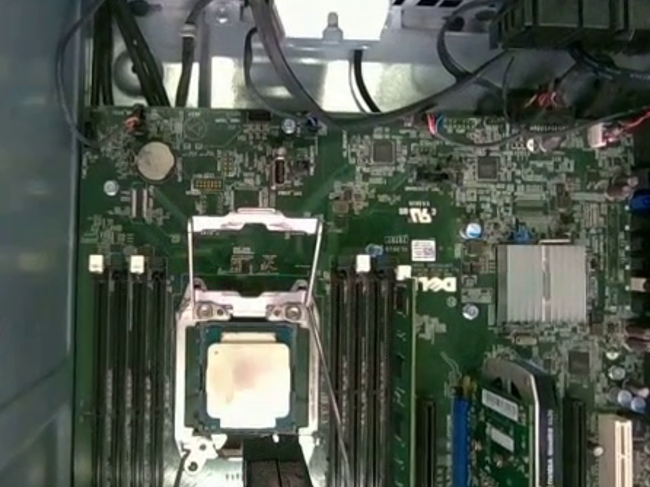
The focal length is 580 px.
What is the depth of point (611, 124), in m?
0.319
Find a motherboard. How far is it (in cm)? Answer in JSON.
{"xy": [394, 298], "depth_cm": 30.4}
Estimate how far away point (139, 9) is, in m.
0.326
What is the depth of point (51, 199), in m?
0.265
